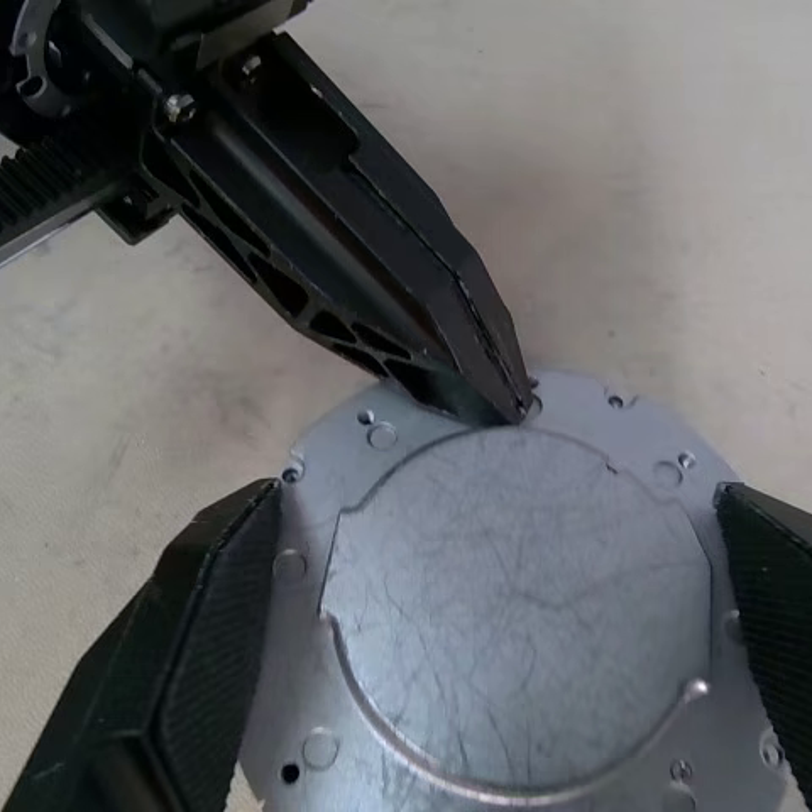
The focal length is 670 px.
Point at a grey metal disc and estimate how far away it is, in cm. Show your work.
Location: (503, 630)
Opposite edges: (274, 592), (731, 592)
Apparent size = 731 - 274 = 457 px
Real size: about 6.5 cm
Distance from the camera = focal length * real size / apparent size = 670 * 6.5 / 457 = 9.5 cm
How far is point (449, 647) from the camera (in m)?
0.088
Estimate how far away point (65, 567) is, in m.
0.133
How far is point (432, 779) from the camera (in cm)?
8.1
